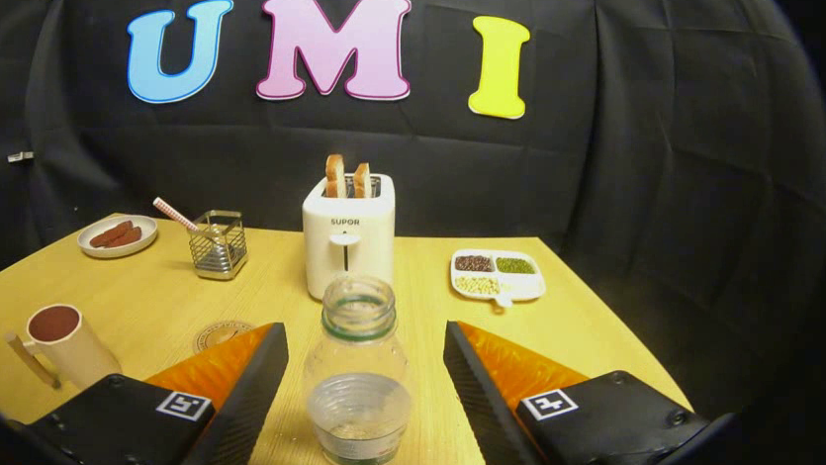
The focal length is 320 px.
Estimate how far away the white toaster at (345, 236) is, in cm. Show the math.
Physical size ≈ 11.8 cm
Opposite edges: (304, 239), (394, 233)
Size in pixels = √((394 - 304)² + (239 - 233)²) = 90 px
Depth = focal length · physical size / size in pixels = 320 · 11.8 / 90 = 42.0 cm
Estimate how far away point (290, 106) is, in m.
0.695
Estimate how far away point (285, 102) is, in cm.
69.2
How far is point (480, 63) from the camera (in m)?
0.687
